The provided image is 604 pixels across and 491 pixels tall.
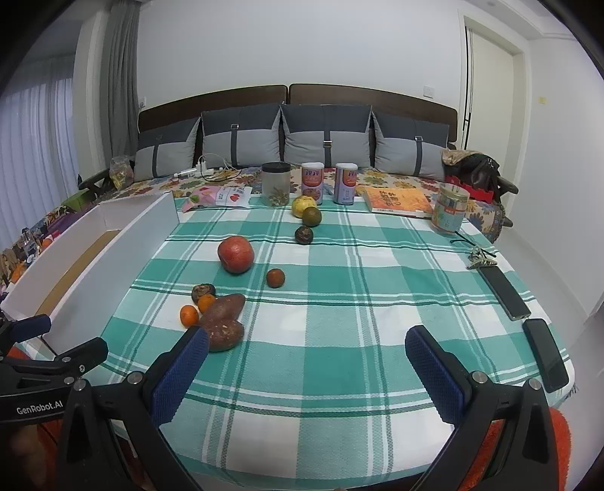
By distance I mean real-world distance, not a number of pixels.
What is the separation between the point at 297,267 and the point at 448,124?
1.74m

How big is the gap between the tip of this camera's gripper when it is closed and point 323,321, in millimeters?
206

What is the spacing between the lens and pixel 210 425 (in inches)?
7.54

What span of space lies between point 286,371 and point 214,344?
0.09 m

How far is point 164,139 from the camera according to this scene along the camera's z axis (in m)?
1.27

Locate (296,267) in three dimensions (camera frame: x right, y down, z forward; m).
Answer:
(-0.017, 0.015, 0.427)

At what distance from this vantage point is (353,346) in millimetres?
290

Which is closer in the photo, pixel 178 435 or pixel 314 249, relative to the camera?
pixel 178 435

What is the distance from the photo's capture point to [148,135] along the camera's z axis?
128.4cm

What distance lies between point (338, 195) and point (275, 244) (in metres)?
0.28

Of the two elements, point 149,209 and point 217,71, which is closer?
point 149,209

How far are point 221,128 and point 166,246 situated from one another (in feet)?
3.78

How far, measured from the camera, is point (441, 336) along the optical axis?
0.958ft

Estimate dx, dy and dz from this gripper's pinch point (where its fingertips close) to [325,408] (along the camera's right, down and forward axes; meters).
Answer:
(0.021, 0.128, 0.090)

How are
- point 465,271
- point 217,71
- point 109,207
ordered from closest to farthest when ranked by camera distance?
point 465,271
point 109,207
point 217,71

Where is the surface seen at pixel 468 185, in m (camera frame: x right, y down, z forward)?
(0.965, -0.440, 1.078)

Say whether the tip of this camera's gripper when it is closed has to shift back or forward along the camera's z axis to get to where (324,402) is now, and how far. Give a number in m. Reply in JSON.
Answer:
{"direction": "forward", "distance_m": 0.096}

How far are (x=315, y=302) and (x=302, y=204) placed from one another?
29.5 centimetres

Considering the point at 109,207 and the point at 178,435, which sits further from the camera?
the point at 109,207

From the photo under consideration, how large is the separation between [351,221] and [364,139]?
39.67 inches

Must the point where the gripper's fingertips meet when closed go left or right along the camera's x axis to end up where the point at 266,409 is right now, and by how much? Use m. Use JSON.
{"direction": "left", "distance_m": 0.044}

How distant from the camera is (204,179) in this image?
1186 millimetres

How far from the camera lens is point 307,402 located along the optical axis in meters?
0.23

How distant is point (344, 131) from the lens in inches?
49.90

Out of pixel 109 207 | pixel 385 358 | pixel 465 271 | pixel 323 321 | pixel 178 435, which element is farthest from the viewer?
pixel 109 207

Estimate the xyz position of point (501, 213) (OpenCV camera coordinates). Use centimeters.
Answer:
(115.6, -27.2, 99.3)

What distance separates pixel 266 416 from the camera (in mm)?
209
